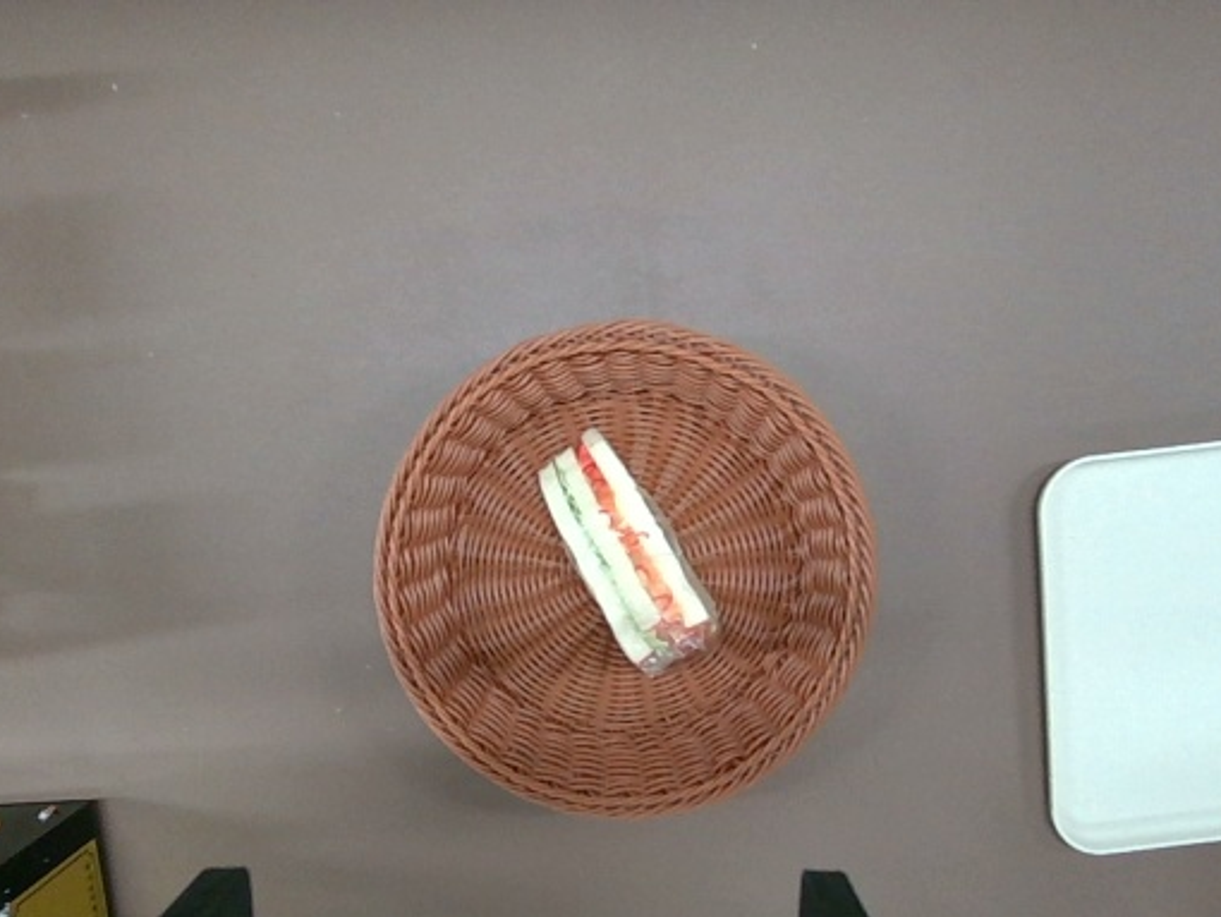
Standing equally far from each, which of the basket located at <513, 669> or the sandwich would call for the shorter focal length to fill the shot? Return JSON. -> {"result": "the basket"}
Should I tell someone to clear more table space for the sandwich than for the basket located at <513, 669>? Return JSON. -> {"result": "no"}
